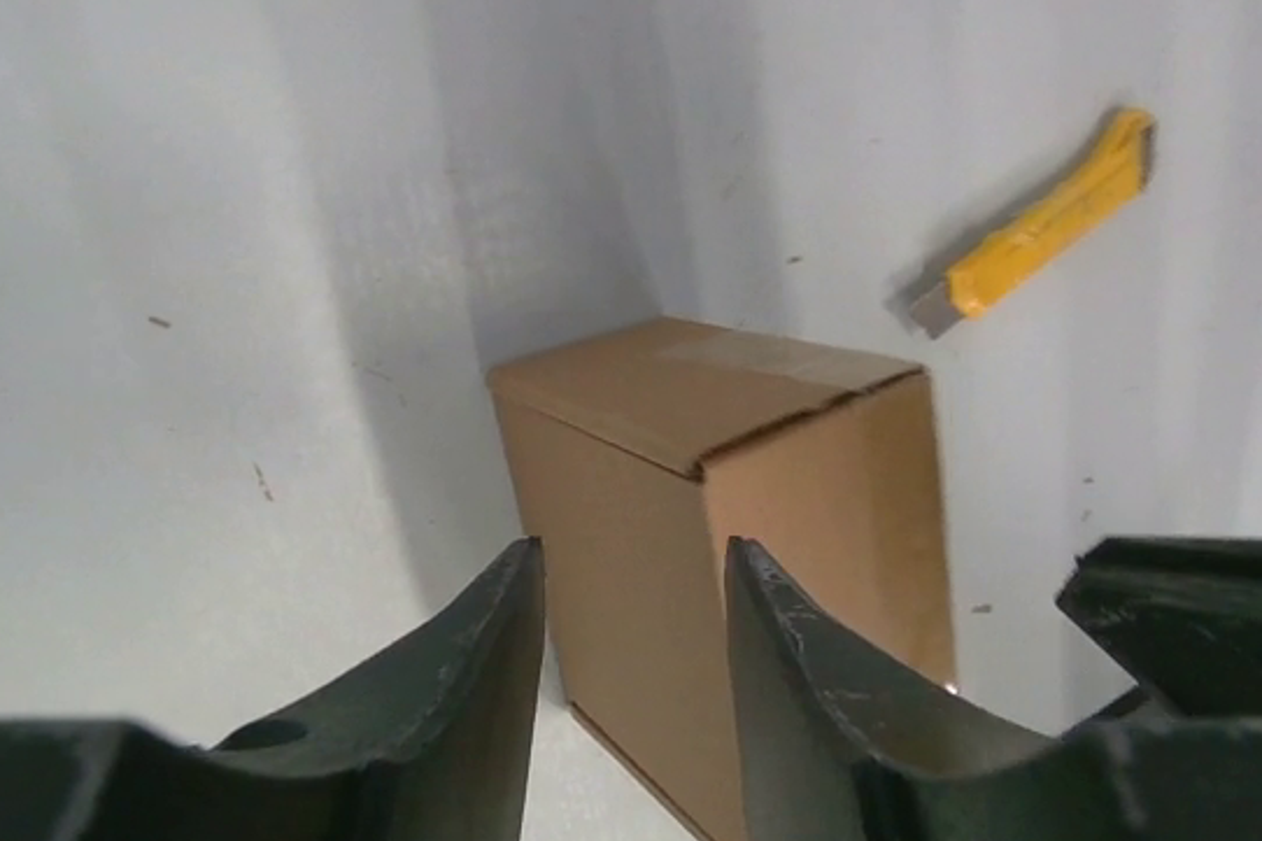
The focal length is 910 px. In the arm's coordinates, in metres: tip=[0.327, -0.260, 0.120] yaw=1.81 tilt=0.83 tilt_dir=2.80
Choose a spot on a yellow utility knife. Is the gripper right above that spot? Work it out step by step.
Yellow utility knife: pixel (1111, 173)
Spot straight below the gripper: (422, 423)
Offset right in the image ≈ 0.272 m
Offset up in the image ≈ 0.070 m
Image right, in the arm's axes = (cos(yaw), sin(yaw)) = (cos(1.81), sin(1.81)) = (-0.237, 0.972)
Image up, in the arm's axes = (-sin(yaw), cos(yaw)) = (-0.972, -0.237)
Move = offset right · image right + offset up · image up = 0.272 · (-0.237, 0.972) + 0.070 · (-0.972, -0.237) = (-0.133, 0.248) m
New position = tip + move = (0.327, -0.260) + (-0.133, 0.248) = (0.194, -0.012) m
Distance to move = √((-0.133)² + 0.248²) = 0.281 m
Lined up (within 0.02 m)? 0.281 ≥ 0.02, so no
